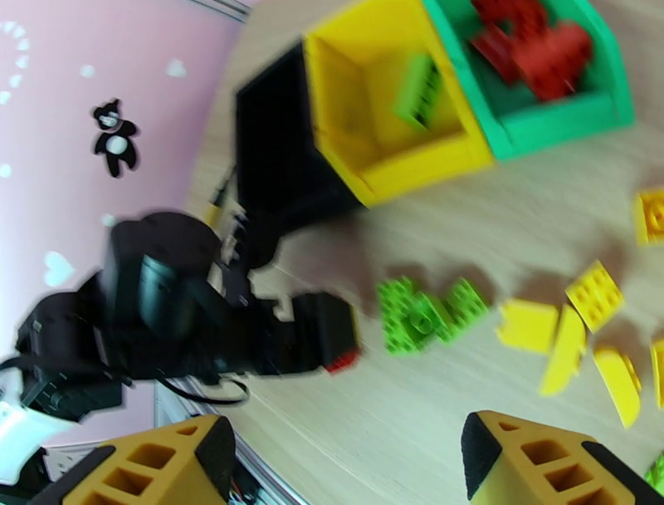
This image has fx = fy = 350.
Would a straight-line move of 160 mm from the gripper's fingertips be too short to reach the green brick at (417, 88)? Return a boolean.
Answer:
true
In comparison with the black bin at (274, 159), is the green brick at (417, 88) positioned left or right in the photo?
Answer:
right
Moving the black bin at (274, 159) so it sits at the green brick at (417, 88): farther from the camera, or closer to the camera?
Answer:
closer
